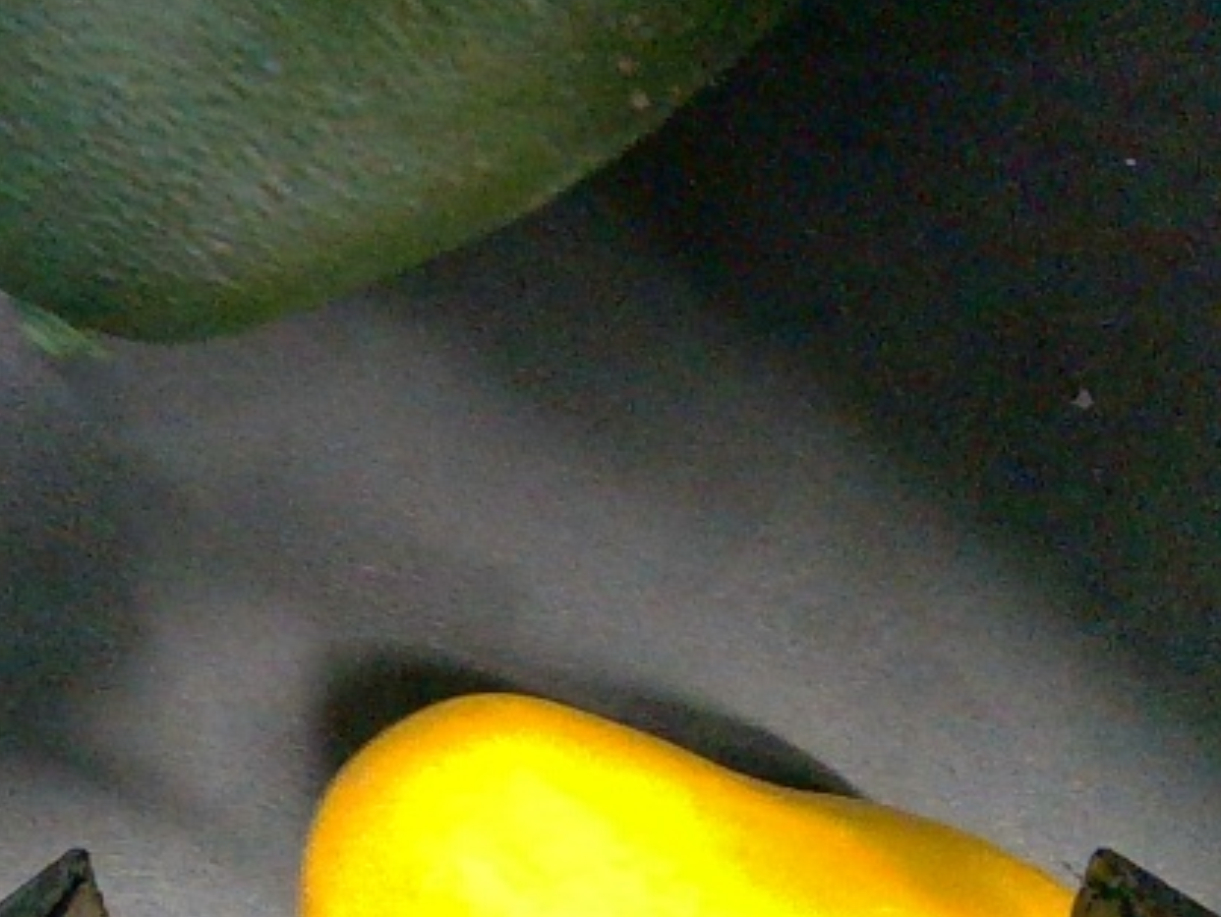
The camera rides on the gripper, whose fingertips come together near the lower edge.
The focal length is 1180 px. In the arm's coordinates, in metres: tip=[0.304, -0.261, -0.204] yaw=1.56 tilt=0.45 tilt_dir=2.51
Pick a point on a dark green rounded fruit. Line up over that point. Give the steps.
Dark green rounded fruit: pixel (322, 78)
Spot straight below the gripper: (539, 857)
Error right in the picture ≈ -0.021 m
Error up in the picture ≈ 0.062 m
Picture right, in the arm's axes = (cos(yaw), sin(yaw)) = (cos(1.56), sin(1.56)) = (0.011, 1.000)
Picture up, in the arm's axes = (-sin(yaw), cos(yaw)) = (-1.000, 0.011)
Move = error right × picture right + error up × picture up = -0.021 × (0.011, 1.000) + 0.062 × (-1.000, 0.011) = (-0.062, -0.020) m
Goal = tip + move = (0.304, -0.261) + (-0.062, -0.020) = (0.242, -0.281) m
Distance to move = √((-0.062)² + (-0.020)²) = 0.065 m
Lined up before moving (within 0.02 m)? 0.065 ≥ 0.02, so no
